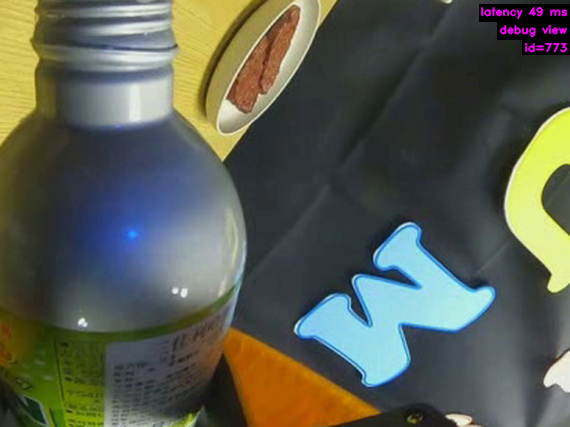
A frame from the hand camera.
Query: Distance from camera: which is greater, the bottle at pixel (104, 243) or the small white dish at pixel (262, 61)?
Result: small white dish
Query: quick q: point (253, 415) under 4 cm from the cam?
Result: no
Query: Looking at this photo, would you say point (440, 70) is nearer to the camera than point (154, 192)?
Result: no
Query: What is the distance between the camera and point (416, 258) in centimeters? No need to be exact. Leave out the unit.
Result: 83
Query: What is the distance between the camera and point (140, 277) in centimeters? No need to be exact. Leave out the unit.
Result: 8
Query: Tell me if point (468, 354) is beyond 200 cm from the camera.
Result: no
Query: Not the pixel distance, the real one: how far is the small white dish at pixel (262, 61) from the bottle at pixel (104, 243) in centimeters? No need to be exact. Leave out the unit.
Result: 51
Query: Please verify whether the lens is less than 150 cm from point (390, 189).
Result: yes
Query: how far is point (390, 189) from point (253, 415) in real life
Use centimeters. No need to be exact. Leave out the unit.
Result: 74
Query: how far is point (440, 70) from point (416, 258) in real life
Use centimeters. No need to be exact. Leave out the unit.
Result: 38
